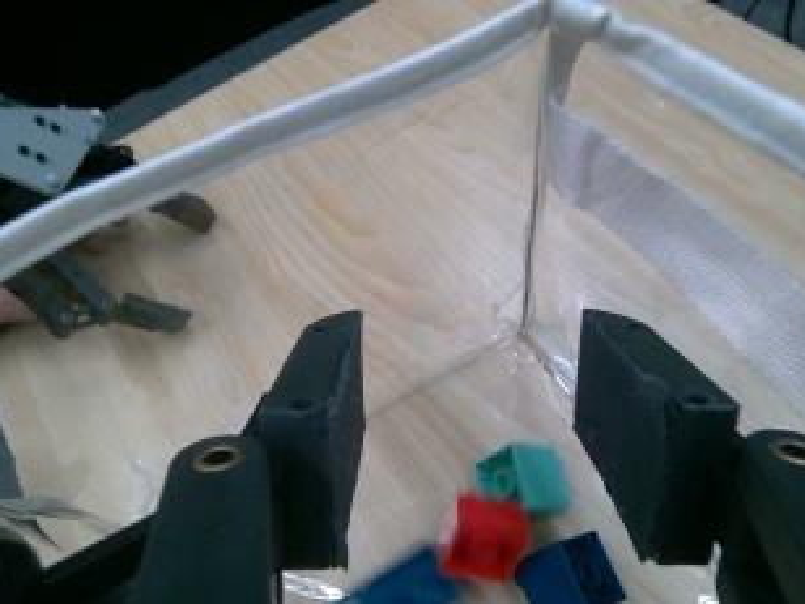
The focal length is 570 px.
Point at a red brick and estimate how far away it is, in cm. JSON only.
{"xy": [484, 534], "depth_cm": 23.5}
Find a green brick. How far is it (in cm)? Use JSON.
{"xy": [529, 477], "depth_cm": 26.5}
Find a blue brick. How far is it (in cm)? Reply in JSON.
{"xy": [571, 579], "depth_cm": 23.7}
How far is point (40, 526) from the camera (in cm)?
30.5
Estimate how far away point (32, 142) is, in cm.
27.3
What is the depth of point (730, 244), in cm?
16.5
